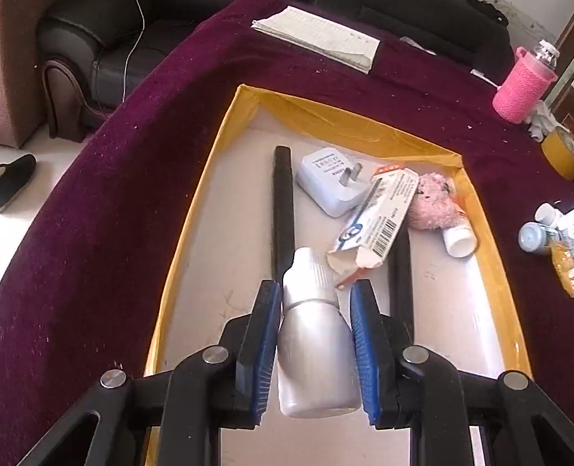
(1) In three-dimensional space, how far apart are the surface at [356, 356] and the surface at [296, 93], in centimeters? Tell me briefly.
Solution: Taking depth into account, the surface at [356, 356] and the surface at [296, 93] are 32.7 cm apart.
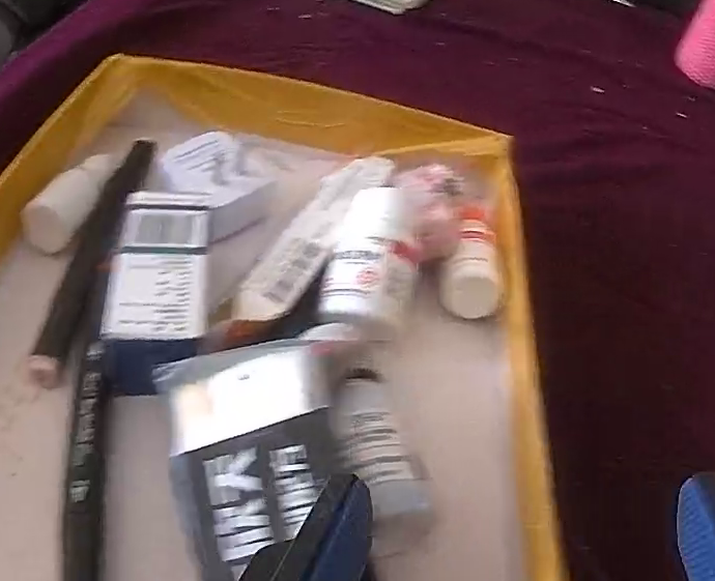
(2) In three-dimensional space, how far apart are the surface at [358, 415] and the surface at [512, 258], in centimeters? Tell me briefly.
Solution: Taking depth into account, the surface at [358, 415] and the surface at [512, 258] are 10.5 cm apart.
